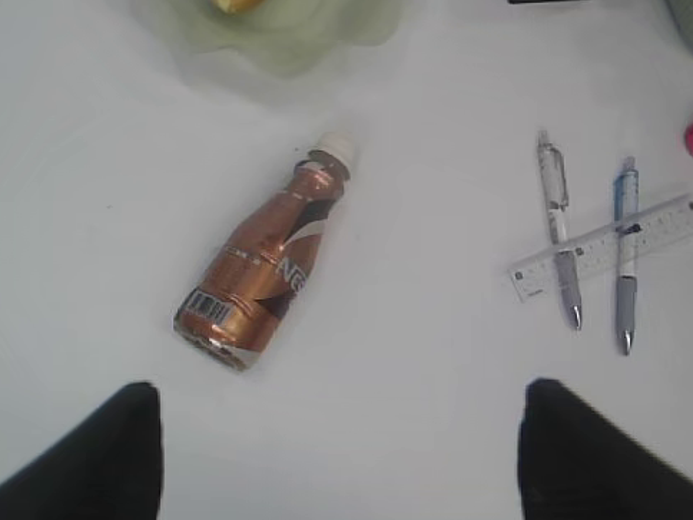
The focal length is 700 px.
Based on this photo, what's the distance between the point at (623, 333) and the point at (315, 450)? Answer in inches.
The estimated distance from the point at (315, 450) to the point at (623, 333) is 9.0 in.
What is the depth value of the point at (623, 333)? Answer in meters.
Looking through the camera, the point at (623, 333) is about 0.500 m away.
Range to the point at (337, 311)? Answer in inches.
The camera sees the point at (337, 311) at a depth of 18.8 in.
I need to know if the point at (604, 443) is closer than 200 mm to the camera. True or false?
True
